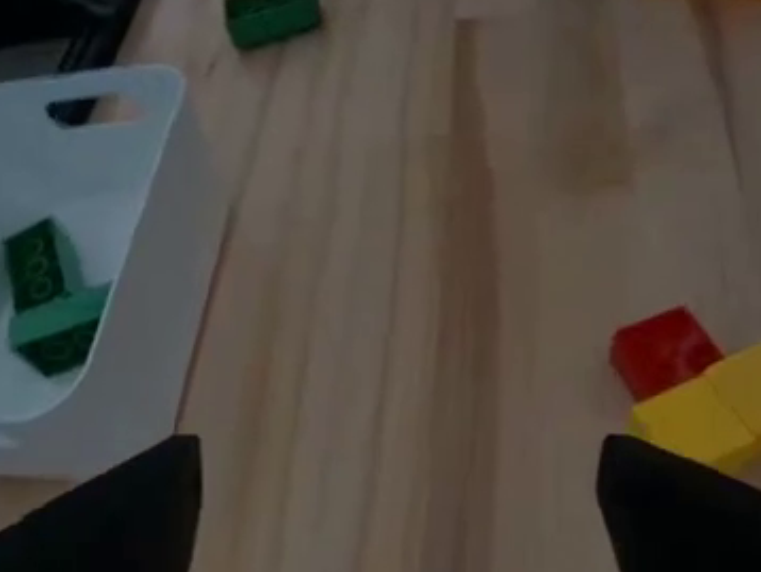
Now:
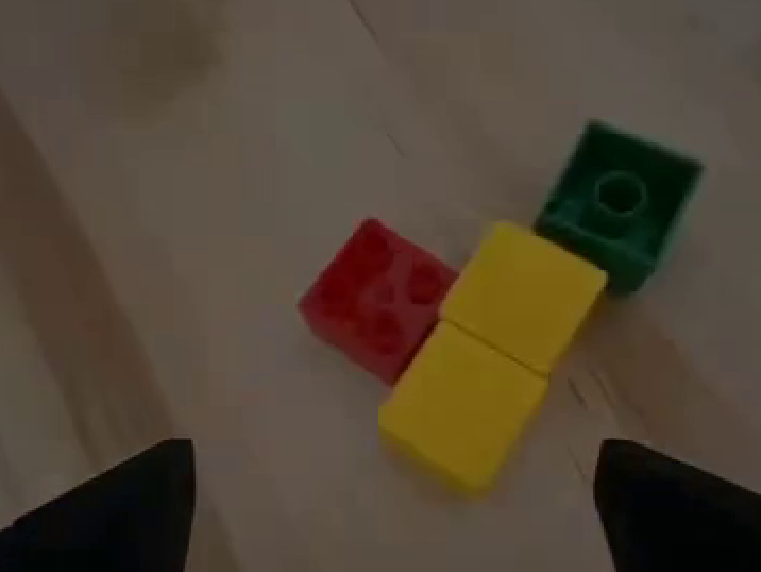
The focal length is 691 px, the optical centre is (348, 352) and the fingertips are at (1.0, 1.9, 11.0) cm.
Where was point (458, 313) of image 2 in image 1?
[714, 378]
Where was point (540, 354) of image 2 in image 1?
[758, 422]
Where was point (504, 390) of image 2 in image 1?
[723, 430]
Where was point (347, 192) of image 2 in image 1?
[677, 288]
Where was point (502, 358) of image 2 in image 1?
[733, 415]
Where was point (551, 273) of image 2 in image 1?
out of view
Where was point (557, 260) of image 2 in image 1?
out of view
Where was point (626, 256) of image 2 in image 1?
out of view
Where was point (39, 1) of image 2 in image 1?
[533, 103]
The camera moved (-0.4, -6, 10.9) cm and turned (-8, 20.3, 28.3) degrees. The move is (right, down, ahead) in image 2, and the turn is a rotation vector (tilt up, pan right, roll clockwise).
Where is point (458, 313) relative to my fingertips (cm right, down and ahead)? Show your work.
Match in image 1: (714, 378)
Lens distortion: small
Corrected for the turn = (714, 378) rotated by (8, -20.3, -28.3) degrees = (402, 181)
Shift in y = 181 - 313 = -132 px
Pixels from centre = 181 - 352 = -171 px
Depth = (focal length * move down - pixels from centre * move ahead) / shift = (691 * (-6) - (-171) * 10.9) / (-132) = (-4146 - (-1863.9)) / (-132) = -2282.1 / (-132) = 17.3 cm
Right of the camera = (x - centre x) * depth / focal length = (458 - 348) * 17.3 / 691 = 2.8 cm
Down from the camera = (y - centre y) * depth / focal length = (313 - 352) * 17.3 / 691 = -1.0 cm
Offset = (right, down, depth) - fingertips = (2.8, -1.0, 17.3) - (1.0, 1.9, 11.0) = (1.8, -2.9, 6.3) cm
Between the fingers? no
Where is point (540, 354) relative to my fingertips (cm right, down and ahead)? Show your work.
Match in image 1: (758, 422)
Lens distortion: small
Corrected for the turn = (758, 422) rotated by (8, -20.3, -28.3) degrees = (450, 201)
Shift in y = 201 - 354 = -153 px
Pixels from centre = 201 - 352 = -151 px
Depth = (focal length * move down - pixels from centre * move ahead) / shift = (691 * (-6) - (-151) * 10.9) / (-153) = (-4146 - (-1645.9)) / (-153) = -2500.1 / (-153) = 16.3 cm
Right of the camera = (x - centre x) * depth / focal length = (540 - 348) * 16.3 / 691 = 4.5 cm
Down from the camera = (y - centre y) * depth / focal length = (354 - 352) * 16.3 / 691 = 0.0 cm
Offset = (right, down, depth) - fingertips = (4.5, 0.0, 16.3) - (1.0, 1.9, 11.0) = (3.5, -1.9, 5.3) cm
Between the fingers? no
